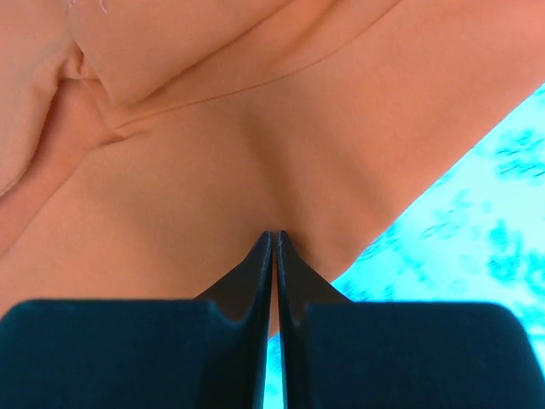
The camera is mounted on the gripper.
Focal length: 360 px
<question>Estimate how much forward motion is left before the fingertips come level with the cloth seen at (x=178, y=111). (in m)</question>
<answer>0.031m.</answer>
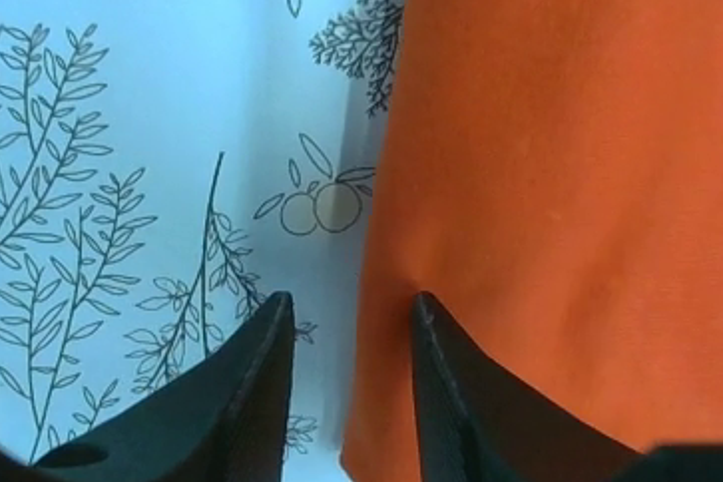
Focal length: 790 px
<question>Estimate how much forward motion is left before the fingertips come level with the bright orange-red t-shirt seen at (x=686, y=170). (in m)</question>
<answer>0.024m.</answer>
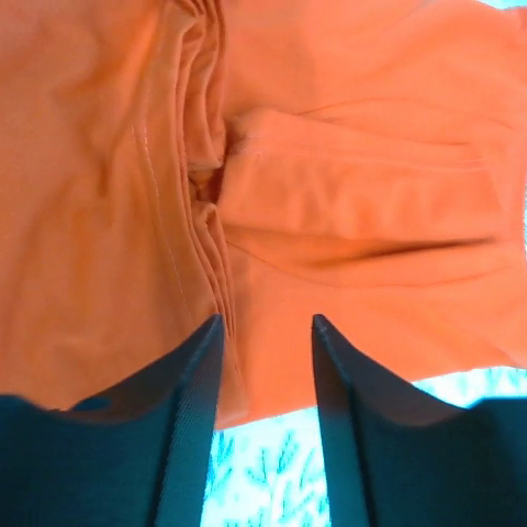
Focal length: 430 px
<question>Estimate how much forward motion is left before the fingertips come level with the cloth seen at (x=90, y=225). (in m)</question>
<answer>0.039m.</answer>
